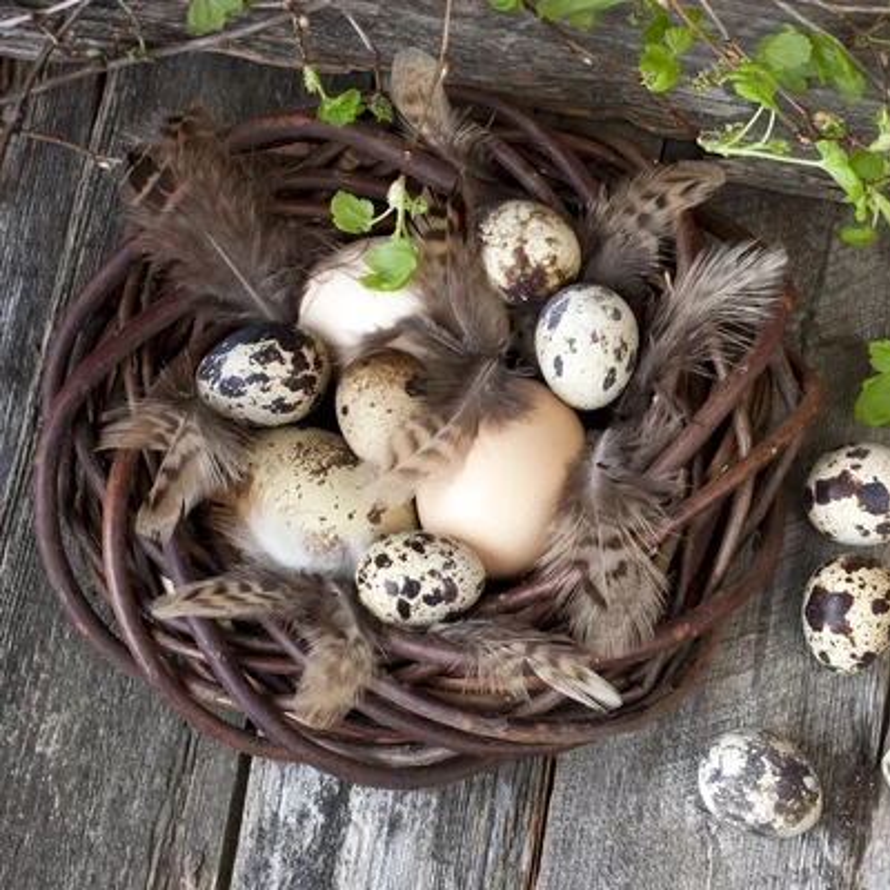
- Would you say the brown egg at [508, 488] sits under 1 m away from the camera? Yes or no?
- Yes
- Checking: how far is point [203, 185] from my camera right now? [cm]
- It's about 63.4 cm away.
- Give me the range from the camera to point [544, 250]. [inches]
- It's roughly 24.8 in from the lens.
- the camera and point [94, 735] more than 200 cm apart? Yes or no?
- No
